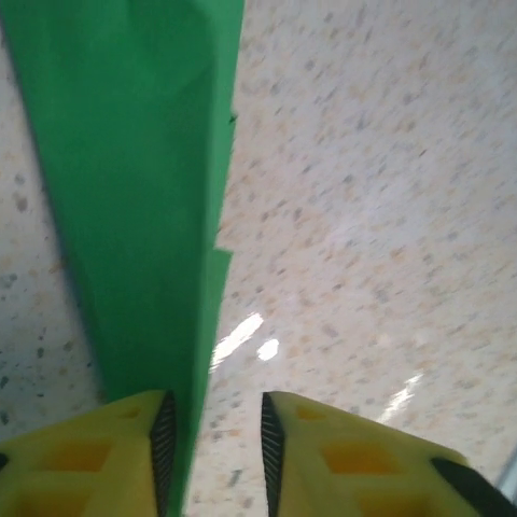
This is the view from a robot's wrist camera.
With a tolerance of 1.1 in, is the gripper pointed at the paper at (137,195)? no
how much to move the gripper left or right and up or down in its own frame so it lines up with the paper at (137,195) left by 2.1 cm, then up by 3.9 cm
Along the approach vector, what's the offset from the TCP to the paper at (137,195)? roughly 3.3 cm
